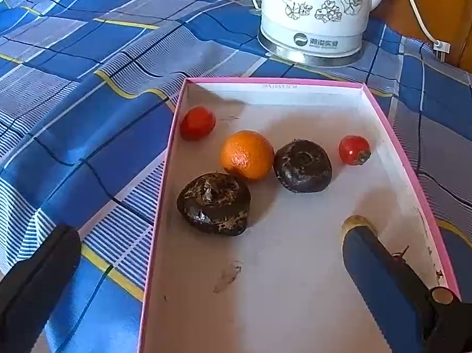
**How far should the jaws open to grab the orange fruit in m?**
0.039 metres

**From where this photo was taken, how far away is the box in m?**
0.216 metres

